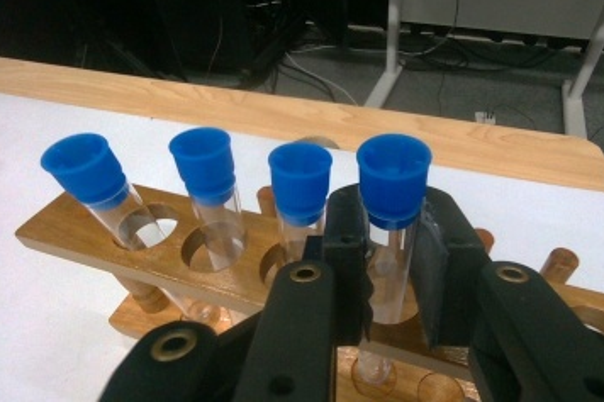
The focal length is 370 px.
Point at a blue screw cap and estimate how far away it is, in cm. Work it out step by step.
Pixel: (80, 160)
Edge pixels: (68, 192), (110, 150)
Apparent size = √((110 − 68)² + (192 − 150)²) = 59 px
Actual size ≈ 1.6 cm
Distance = focal length × actual size / apparent size = 370 × 1.6 / 59 = 10.0 cm
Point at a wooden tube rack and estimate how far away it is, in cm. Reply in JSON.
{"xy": [61, 231], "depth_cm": 13.4}
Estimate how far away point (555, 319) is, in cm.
5.6
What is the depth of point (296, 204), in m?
0.097
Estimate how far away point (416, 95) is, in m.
1.559
